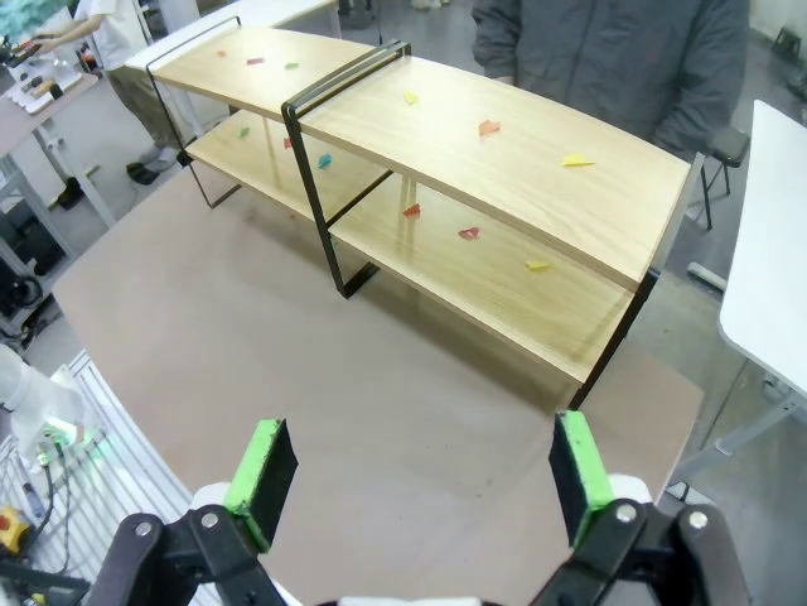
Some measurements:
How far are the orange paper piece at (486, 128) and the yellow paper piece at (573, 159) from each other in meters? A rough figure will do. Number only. 0.10
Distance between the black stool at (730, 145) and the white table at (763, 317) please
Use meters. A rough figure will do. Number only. 1.46
